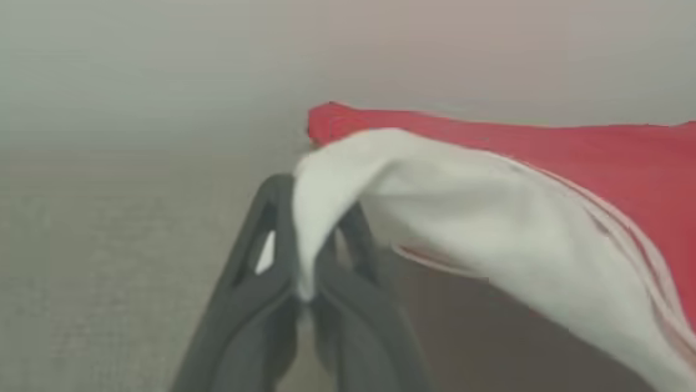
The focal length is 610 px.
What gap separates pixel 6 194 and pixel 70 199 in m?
0.04

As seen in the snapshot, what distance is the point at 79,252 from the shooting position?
302 mm

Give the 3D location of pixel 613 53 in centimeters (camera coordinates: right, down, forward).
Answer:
(23.9, -13.0, 55.4)

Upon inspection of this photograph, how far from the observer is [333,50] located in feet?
1.71

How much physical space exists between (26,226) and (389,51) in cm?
32.6

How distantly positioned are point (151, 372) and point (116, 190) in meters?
0.13

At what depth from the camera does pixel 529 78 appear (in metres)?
0.56

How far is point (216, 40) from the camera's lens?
1.646ft

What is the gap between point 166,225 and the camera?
1.064ft

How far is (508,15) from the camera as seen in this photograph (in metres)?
0.52

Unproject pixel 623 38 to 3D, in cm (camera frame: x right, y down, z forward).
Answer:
(24.5, -14.2, 54.7)

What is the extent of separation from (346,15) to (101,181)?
25.0 centimetres

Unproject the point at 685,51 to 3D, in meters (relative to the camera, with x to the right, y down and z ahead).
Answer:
(0.310, -0.133, 0.564)

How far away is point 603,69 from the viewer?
566mm

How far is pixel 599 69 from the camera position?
56.5cm

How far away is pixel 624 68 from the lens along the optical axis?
567mm

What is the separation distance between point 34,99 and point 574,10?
0.47 meters
